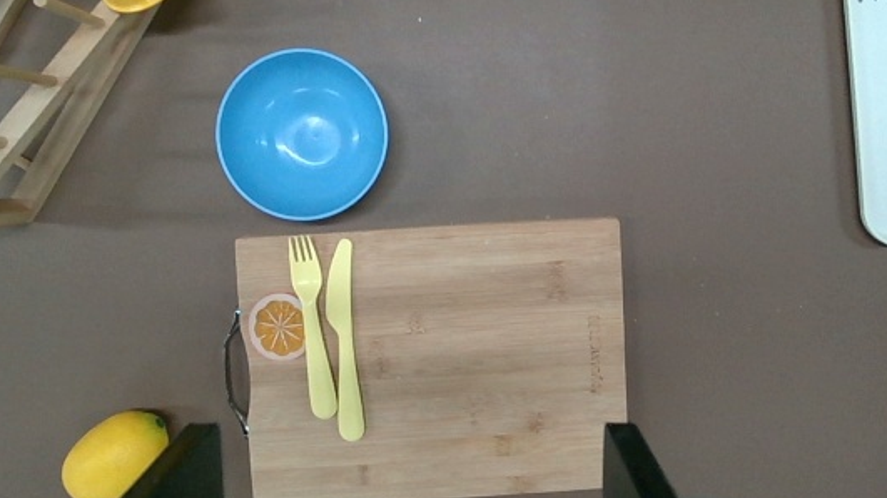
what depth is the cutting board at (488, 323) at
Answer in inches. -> 22 inches
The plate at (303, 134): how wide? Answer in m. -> 0.14 meters
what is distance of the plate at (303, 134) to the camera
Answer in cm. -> 55 centimeters
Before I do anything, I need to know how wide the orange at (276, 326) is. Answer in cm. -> 5 centimeters
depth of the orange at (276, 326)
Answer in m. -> 0.55 meters
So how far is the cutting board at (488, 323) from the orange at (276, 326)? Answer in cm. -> 18 centimeters
